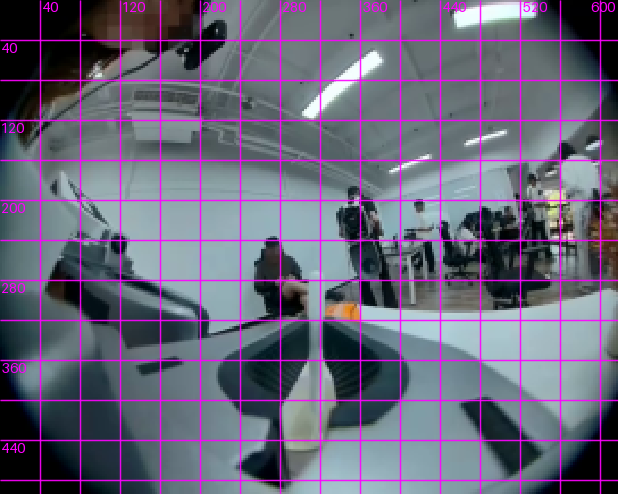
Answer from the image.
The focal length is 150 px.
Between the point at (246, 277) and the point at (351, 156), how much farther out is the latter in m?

1.68 m

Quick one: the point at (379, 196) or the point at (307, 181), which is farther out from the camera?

the point at (379, 196)

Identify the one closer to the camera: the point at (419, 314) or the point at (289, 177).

the point at (419, 314)

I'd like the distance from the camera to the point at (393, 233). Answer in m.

4.59 m

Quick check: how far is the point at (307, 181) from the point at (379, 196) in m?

3.03 m

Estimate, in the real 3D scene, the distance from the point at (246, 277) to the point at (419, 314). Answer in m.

2.15 m

